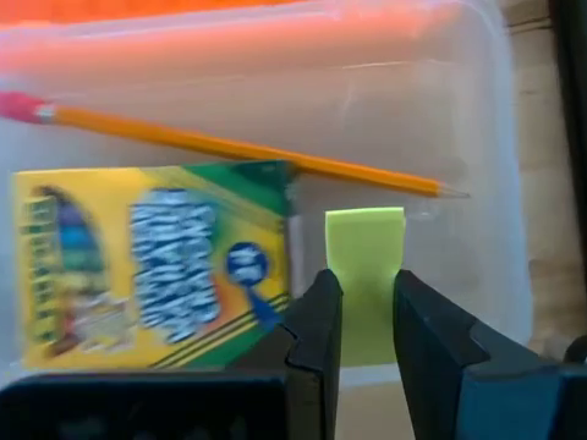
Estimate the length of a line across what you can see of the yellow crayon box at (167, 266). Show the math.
Real size ≈ 9.7 cm
Endpoints: (19, 272), (289, 262)
Size in pixels = √((289 - 19)² + (272 - 262)²) = 270 px
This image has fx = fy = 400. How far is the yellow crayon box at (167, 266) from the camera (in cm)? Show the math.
Depth = focal length · real size / size in pixels = 400 · 9.7 / 270 = 14.4 cm
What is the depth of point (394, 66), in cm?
18.0
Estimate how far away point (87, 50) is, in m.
0.175
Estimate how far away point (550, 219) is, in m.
0.179
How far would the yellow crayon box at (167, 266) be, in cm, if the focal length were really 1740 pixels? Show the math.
Depth = focal length · real size / size in pixels = 1740 · 9.7 / 270 = 62.5 cm
